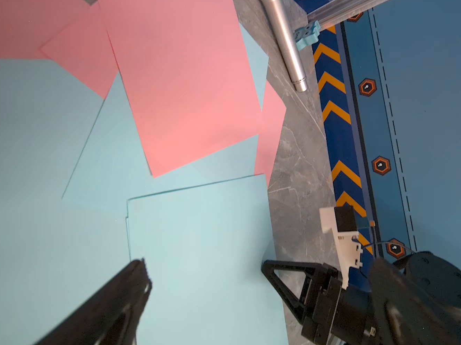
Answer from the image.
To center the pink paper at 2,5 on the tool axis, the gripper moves 0.178 metres to the left and 0.093 metres up.
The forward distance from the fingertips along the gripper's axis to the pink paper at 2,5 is 0.120 metres.
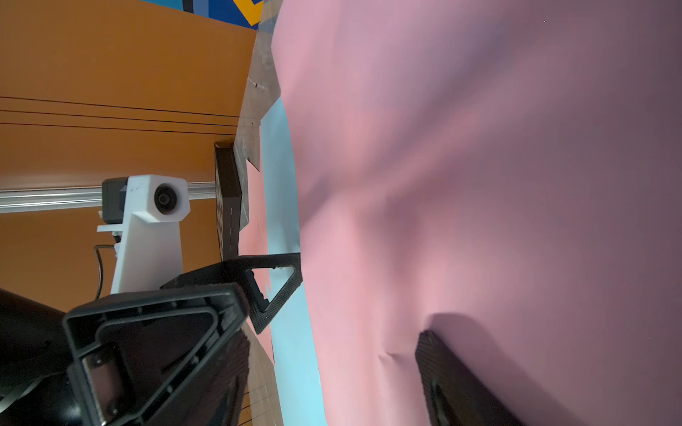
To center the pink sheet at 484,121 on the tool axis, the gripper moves 0.045 metres to the right and 0.077 metres up.
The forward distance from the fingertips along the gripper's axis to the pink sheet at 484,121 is 0.013 metres.
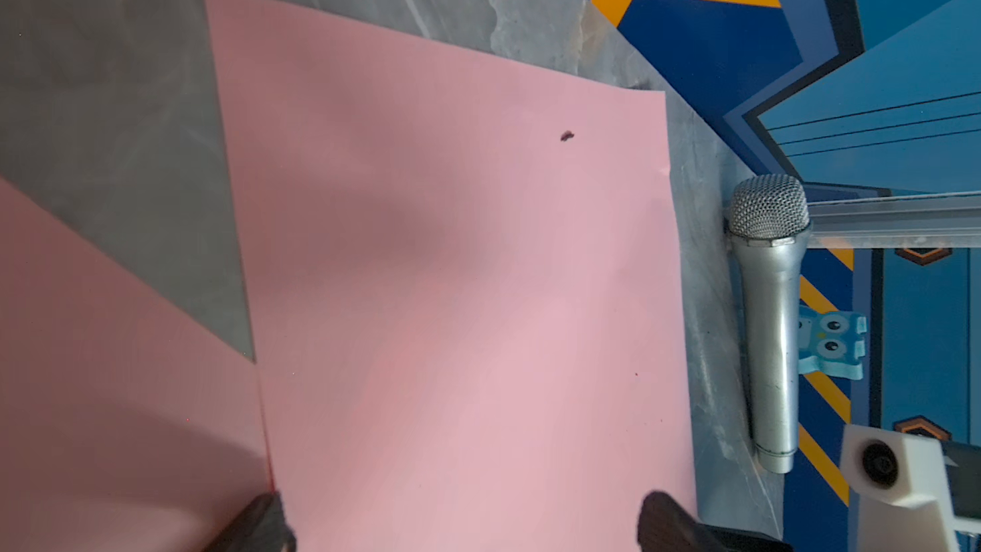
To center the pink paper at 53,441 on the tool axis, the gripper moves 0.067 metres to the left and 0.031 metres up.
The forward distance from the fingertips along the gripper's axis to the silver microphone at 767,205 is 0.213 metres.
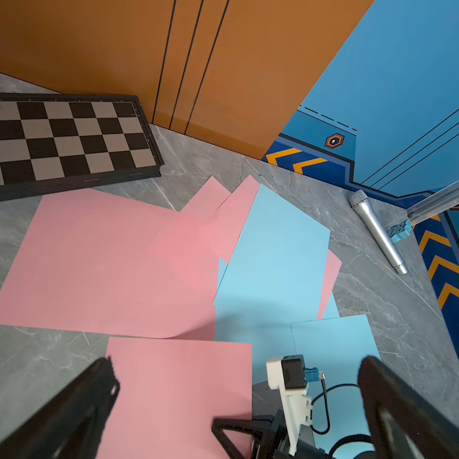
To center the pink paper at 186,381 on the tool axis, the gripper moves 0.072 metres to the left and 0.255 metres down.
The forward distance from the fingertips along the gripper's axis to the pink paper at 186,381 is 0.165 metres.
